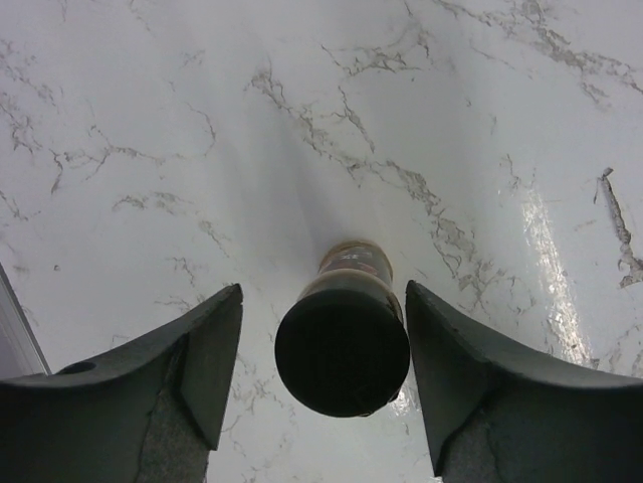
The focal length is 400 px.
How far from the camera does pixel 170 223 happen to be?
226 millimetres

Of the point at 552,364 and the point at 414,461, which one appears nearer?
the point at 552,364

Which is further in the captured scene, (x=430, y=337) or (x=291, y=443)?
(x=291, y=443)

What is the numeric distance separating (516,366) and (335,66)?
0.18m

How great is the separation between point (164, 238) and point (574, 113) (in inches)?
9.00

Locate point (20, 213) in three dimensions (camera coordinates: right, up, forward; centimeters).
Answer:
(-18.5, 1.8, 23.6)

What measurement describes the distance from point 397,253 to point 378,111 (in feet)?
0.25

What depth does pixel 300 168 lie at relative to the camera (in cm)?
21.3

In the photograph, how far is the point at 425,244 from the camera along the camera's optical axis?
21.2cm

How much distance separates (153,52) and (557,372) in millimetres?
233

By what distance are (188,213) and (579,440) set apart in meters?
0.21

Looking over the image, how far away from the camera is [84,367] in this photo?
0.247 feet

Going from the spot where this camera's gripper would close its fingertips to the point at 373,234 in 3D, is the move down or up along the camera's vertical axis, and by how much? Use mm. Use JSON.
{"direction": "up", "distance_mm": 23}

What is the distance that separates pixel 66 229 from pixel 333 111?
172 millimetres

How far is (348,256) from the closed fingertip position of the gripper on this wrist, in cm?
3.8

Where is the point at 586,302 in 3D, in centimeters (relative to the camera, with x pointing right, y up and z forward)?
(13.8, -3.2, 20.8)

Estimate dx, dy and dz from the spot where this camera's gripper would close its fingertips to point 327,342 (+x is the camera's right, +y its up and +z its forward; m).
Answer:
(0.002, -0.011, -0.033)

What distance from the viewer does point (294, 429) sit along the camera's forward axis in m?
0.24

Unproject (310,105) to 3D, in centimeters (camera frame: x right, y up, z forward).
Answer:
(-0.9, 7.2, 20.7)

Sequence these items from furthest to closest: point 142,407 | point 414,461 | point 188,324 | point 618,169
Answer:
point 414,461
point 618,169
point 188,324
point 142,407

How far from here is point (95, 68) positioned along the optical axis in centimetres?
21.7

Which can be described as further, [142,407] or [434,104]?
[434,104]

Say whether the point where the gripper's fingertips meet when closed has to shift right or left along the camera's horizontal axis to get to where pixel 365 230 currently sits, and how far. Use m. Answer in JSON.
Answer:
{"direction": "right", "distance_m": 0.022}

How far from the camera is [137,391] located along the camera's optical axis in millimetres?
68

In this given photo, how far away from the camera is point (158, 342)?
90mm

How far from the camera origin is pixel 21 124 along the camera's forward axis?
226 mm

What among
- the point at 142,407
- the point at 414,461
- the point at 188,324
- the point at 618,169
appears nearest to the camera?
the point at 142,407
